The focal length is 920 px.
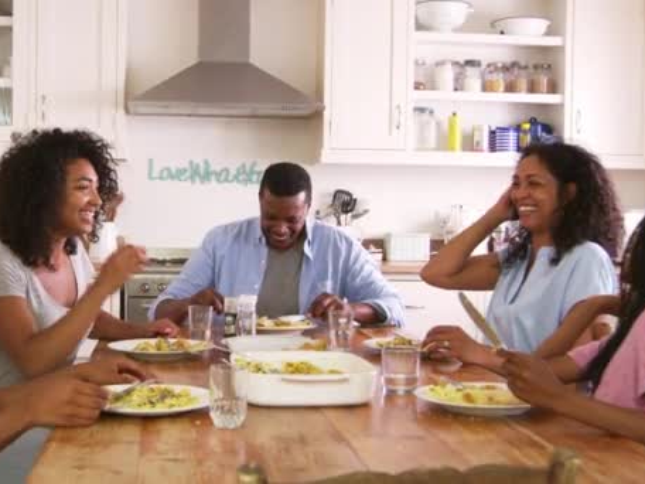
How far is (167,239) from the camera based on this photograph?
4716 millimetres

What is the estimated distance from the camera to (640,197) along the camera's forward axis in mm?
5110

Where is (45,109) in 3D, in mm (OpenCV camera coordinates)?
(-1307, -625, 4346)

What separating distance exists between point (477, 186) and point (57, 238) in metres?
3.10

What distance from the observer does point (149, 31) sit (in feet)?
15.3

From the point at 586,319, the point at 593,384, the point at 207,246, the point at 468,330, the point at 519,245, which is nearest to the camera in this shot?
the point at 593,384

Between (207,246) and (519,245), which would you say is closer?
(519,245)

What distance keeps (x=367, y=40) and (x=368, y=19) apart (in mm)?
103

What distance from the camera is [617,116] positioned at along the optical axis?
4761 millimetres

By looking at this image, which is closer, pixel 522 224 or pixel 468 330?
pixel 522 224

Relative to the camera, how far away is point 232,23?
4.50 m

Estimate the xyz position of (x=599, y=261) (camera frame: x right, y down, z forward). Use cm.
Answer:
(68, 5, 228)

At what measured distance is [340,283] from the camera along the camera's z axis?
3191mm

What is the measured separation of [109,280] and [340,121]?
2689mm

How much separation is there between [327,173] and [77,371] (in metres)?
3.36

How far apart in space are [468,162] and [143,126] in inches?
65.1

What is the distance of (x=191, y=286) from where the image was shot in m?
3.10

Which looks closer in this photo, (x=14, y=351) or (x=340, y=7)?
(x=14, y=351)

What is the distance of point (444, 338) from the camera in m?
1.91

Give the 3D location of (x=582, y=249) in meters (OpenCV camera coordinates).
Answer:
(0.64, 0.02, 2.31)

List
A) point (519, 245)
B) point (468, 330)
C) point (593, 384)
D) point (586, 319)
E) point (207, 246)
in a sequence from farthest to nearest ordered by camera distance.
point (468, 330) > point (207, 246) > point (519, 245) > point (586, 319) > point (593, 384)

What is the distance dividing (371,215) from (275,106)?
2.80 ft

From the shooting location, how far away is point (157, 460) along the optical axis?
1267 mm
